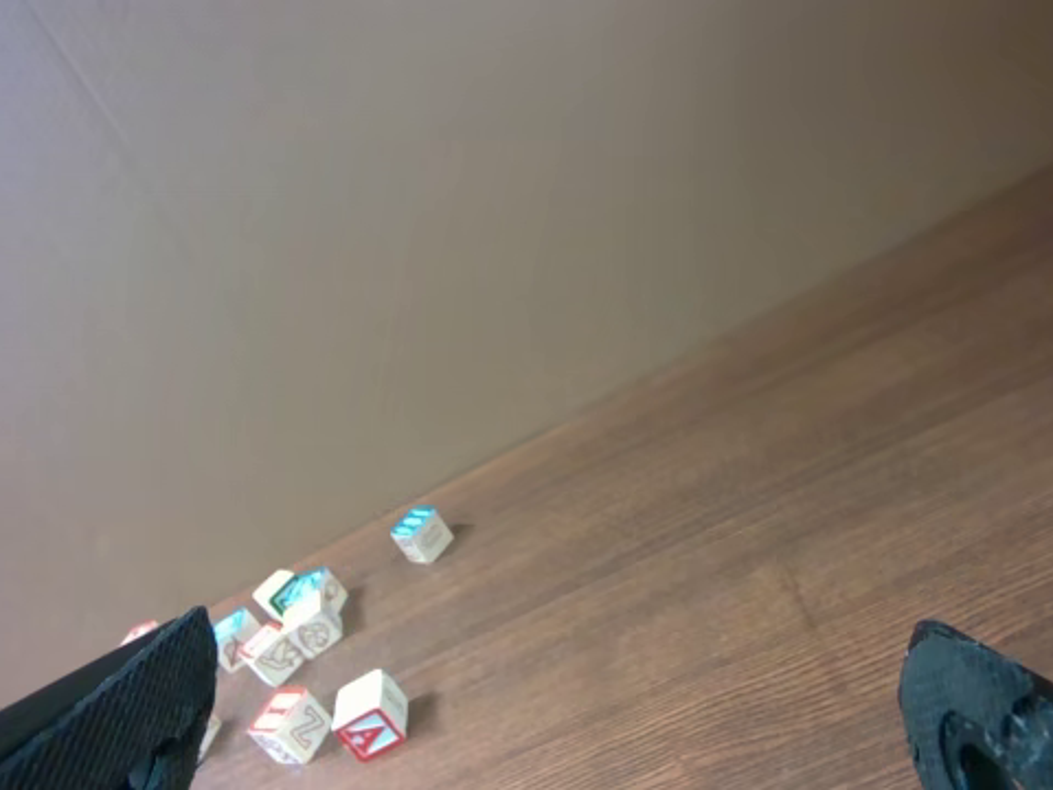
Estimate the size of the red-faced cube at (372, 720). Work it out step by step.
True size: about 4.1 cm
Edge pixels: (353, 681), (388, 750)
Size in pixels = sqrt((388 - 353)^2 + (750 - 681)^2) = 77 px
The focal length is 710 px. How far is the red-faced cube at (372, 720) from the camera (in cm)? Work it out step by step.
Distance = focal length * true size / size in pixels = 710 * 4.1 / 77 = 37.8 cm
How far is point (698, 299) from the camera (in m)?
0.617
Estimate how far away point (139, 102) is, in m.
0.523
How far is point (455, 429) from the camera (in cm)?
64.3
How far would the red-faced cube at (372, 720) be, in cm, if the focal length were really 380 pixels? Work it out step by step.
Distance = focal length * true size / size in pixels = 380 * 4.1 / 77 = 20.2 cm
